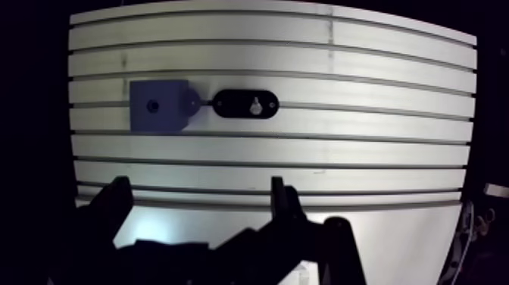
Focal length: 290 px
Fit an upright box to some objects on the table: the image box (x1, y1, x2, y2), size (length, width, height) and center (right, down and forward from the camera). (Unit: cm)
- purple plastic block: [130, 80, 201, 133], [9.4, 7.5, 7.2], [-13.4, -5.8, 42.9] cm
- black oval plate: [212, 89, 279, 119], [10.2, 4.4, 2.3], [-1.3, -6.0, 45.5] cm

